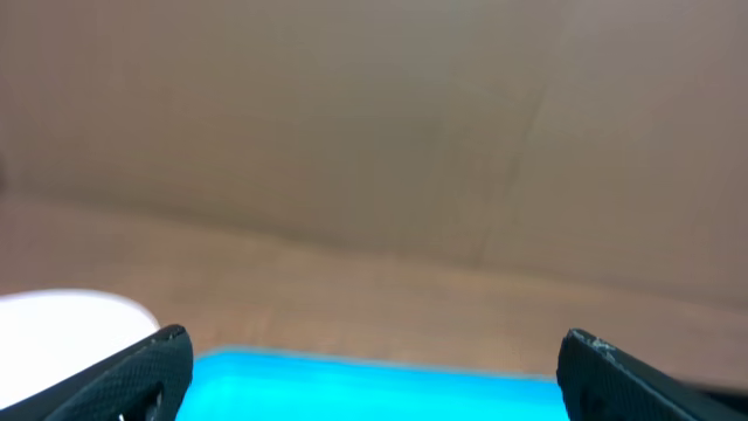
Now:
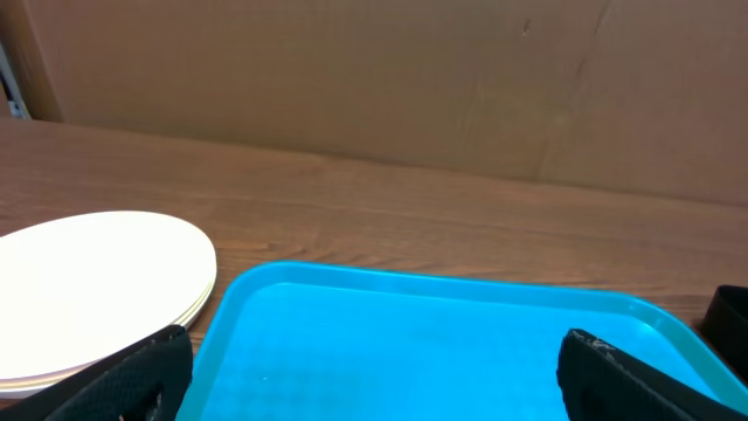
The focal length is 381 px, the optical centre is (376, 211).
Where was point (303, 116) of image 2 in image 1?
[261, 200]
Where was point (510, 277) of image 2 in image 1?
[452, 366]
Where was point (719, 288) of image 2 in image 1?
hidden
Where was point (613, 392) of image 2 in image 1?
on the gripper
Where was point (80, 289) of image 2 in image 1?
[2, 388]
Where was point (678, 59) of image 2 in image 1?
[590, 167]
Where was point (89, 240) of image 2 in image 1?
[22, 330]
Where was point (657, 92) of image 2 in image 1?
[577, 194]
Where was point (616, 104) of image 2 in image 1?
[544, 202]
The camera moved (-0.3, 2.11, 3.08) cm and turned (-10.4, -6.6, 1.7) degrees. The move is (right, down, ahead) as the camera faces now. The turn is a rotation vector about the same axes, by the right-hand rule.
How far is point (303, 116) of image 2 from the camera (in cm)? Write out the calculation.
Same point in image 1: (261, 200)
Lens distortion: small
Without the rotation = (261, 200) rotated by (10.4, 6.6, -1.7) degrees = (304, 134)
Parallax in y = 134 - 116 = 18 px
Pixels from centre = 134 - 211 = -77 px
Depth = (focal length * move down - pixels from centre * move ahead) / parallax = (381 * 2.11 - (-77) * 3.08) / 18 = (803.91 - (-237.16)) / 18 = 1041.07 / 18 = 57.8 cm
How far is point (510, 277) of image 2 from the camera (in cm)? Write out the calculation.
Same point in image 1: (452, 366)
Lens distortion: small
Without the rotation = (452, 366) rotated by (10.4, 6.6, -1.7) degrees = (497, 291)
Parallax in y = 291 - 277 = 14 px
Pixels from centre = 291 - 211 = 80 px
Depth = (focal length * move down - pixels from centre * move ahead) / parallax = (381 * 2.11 - 80 * 3.08) / 14 = (803.91 - 246.4) / 14 = 557.51 / 14 = 39.8 cm
